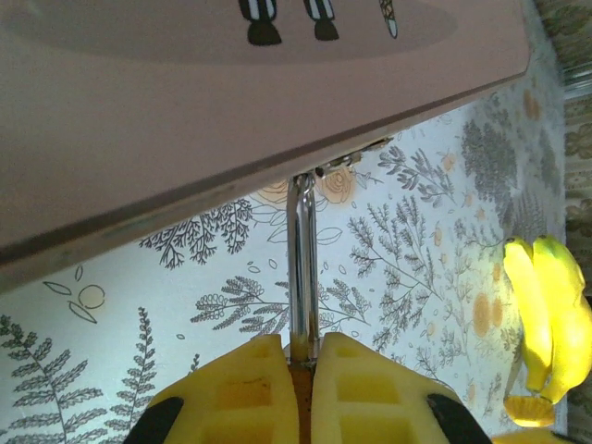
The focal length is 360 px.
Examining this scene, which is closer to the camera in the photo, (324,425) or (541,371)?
(324,425)

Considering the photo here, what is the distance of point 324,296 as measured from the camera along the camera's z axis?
18.2 centimetres

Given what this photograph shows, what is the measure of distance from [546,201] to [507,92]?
0.628 ft

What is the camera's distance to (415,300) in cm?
24.4

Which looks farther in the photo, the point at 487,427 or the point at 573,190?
the point at 573,190

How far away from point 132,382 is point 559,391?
0.394 meters

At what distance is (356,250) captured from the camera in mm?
202

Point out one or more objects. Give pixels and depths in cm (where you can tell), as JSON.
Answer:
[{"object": "pink box", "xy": [232, 92]}, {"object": "brass padlock", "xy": [302, 268], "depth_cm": 8.7}]

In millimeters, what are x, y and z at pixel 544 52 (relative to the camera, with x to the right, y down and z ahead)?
(372, -258, 540)

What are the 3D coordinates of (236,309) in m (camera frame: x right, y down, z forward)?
(-0.025, 0.035, 0.146)

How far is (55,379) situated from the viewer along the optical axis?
0.337 feet

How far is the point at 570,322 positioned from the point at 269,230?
1.110 ft

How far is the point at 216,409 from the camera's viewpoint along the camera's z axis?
0.201ft

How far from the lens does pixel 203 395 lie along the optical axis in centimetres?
6.5

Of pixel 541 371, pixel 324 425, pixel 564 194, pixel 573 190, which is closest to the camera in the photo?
pixel 324 425

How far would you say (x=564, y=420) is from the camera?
52.3cm

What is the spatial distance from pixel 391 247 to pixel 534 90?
42.4 cm

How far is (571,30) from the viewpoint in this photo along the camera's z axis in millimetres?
573
